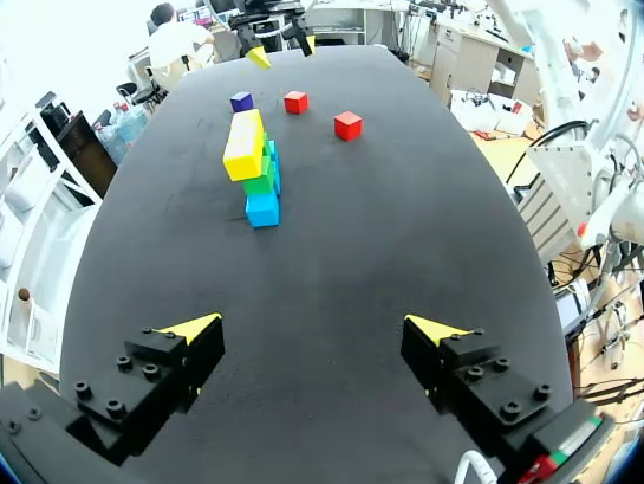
[request] How far does the camera sit from the red cube @ x=349, y=124? Roughly is fine.
[reply] Close to 13 in.
[request] What distance is the purple cube @ x=241, y=101 from the camera at? Roughly is fine.
[reply] That's 16 in.
[request] Range to the yellow cube @ x=244, y=150? Roughly is fine.
[reply] Its depth is about 9 in.
[request] Measured side to side, is the end blue cube @ x=261, y=207 larger than 0.6 in? Answer yes or no.
[reply] Yes.
